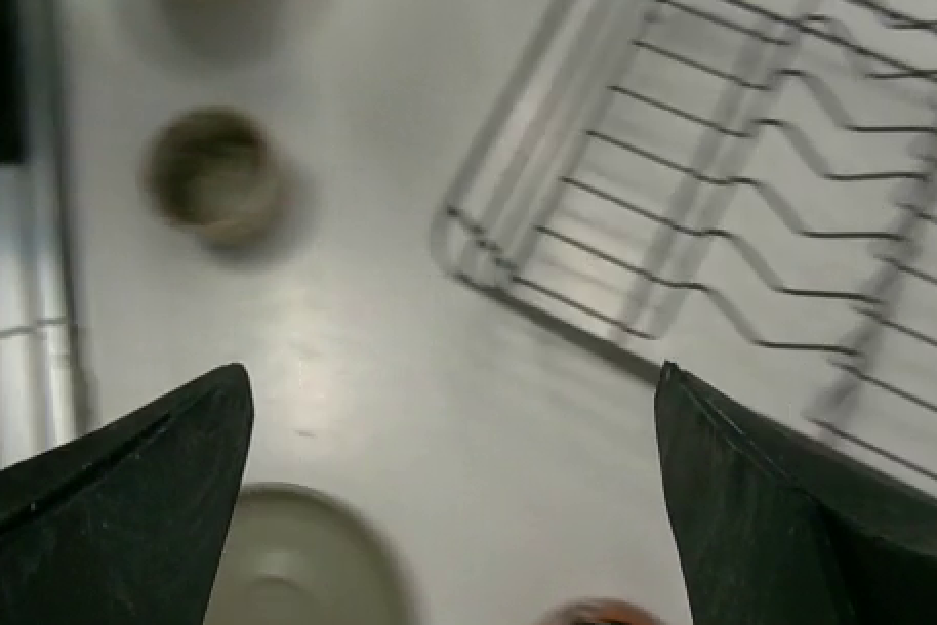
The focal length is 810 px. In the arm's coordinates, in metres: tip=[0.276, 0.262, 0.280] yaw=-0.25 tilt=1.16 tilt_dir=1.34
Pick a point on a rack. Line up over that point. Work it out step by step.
Rack: pixel (794, 156)
Going straight down, the gripper lands at: (498, 473)
Gap right in the image: about 0.163 m
Gap up in the image: about 0.169 m
Image right, in the arm's axes = (cos(yaw), sin(yaw)) = (cos(-0.25), sin(-0.25)) = (0.969, -0.247)
Image up, in the arm's axes = (-sin(yaw), cos(yaw)) = (0.247, 0.969)
Move = gap right * image right + gap up * image up = 0.163 * (0.969, -0.247) + 0.169 * (0.247, 0.969) = (0.200, 0.124) m
Target = tip + move = (0.276, 0.262) + (0.200, 0.124) = (0.476, 0.386) m
Distance to move = sqrt(0.200^2 + 0.124^2) = 0.235 m
Lined up already (within 0.02 m)? 0.235 >= 0.02, so no
